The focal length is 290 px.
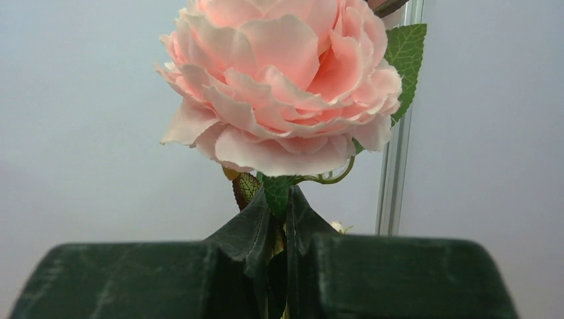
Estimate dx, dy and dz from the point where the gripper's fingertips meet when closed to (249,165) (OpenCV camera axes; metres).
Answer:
(-0.003, -0.016, -0.068)

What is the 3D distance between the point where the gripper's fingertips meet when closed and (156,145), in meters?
0.402

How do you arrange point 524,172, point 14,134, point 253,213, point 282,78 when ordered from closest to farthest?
point 282,78 → point 253,213 → point 524,172 → point 14,134

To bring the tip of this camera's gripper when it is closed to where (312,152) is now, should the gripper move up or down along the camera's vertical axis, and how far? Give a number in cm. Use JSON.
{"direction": "up", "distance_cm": 2.0}

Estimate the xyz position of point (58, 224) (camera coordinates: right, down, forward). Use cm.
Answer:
(-36.8, 11.2, 47.0)

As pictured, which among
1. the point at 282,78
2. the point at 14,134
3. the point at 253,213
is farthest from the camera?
the point at 14,134

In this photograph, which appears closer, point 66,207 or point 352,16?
point 352,16

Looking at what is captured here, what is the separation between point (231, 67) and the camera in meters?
0.081

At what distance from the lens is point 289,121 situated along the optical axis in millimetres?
81

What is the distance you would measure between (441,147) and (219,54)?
507 mm

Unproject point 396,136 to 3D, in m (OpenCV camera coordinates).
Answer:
(0.222, -0.040, 0.536)

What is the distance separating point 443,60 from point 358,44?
0.498 meters

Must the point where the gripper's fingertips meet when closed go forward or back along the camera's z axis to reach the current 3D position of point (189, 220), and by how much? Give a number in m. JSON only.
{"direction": "forward", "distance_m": 0.358}

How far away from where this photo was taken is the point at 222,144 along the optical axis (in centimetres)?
8.5

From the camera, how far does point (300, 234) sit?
0.084 meters

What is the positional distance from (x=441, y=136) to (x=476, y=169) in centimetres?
7.7

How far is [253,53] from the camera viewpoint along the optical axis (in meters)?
0.078

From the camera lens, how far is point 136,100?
0.481m

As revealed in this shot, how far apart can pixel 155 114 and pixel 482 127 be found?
53.3cm

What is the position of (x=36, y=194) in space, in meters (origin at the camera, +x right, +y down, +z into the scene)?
(-0.396, 0.060, 0.461)

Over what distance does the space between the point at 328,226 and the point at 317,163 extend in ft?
0.075

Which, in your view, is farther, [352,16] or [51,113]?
[51,113]

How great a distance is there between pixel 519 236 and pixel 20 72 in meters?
0.795

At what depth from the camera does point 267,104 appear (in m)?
0.077

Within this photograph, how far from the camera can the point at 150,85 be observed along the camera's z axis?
19.05 inches

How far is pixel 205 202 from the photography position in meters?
0.511

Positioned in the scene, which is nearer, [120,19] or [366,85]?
[366,85]
